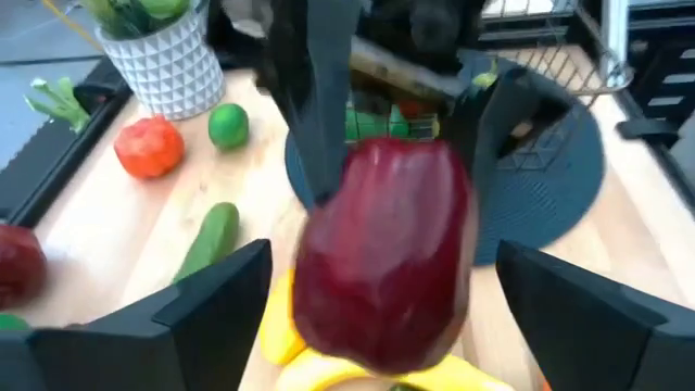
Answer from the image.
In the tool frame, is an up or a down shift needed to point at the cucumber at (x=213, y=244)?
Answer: Down
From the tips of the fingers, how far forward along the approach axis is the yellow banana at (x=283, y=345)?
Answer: 0.113 m
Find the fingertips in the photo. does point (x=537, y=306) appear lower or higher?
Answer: Lower
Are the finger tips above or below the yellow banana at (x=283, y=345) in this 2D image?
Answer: Above
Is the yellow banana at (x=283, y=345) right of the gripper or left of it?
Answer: Left
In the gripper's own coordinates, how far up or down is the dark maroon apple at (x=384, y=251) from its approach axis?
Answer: 0.006 m up
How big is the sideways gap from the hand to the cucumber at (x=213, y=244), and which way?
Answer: 0.142 m to the left
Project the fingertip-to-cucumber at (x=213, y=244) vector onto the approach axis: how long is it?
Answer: 0.204 m
